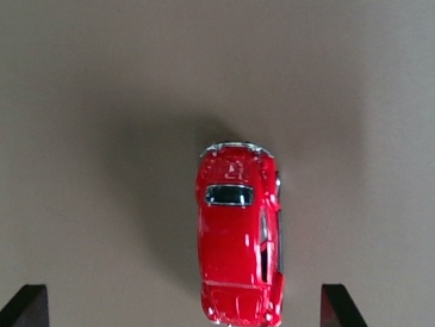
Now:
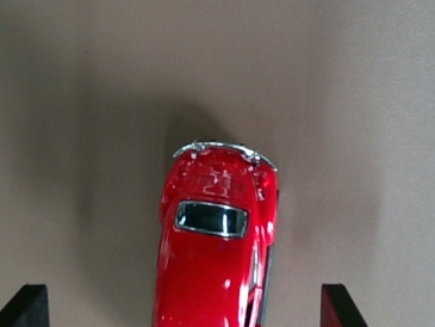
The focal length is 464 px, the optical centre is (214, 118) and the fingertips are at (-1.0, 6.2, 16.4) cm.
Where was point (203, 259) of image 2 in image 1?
[228, 224]
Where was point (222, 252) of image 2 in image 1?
[241, 218]
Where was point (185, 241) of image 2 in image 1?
[214, 213]
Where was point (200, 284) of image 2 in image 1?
[228, 242]
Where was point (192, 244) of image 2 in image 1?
[219, 214]
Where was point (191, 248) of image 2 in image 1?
[219, 217]
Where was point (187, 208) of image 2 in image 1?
[214, 190]
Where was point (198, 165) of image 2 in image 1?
[218, 160]
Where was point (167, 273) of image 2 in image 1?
[204, 237]
